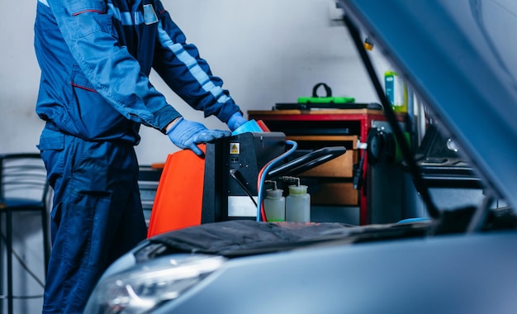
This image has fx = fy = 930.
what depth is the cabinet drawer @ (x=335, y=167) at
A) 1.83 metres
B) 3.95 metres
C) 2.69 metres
B
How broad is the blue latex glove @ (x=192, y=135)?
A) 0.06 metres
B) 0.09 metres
B
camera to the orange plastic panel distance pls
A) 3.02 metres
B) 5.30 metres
A
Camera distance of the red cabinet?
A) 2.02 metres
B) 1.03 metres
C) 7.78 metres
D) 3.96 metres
D
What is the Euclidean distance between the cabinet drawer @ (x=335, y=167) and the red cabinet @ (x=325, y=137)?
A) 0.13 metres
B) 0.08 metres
A
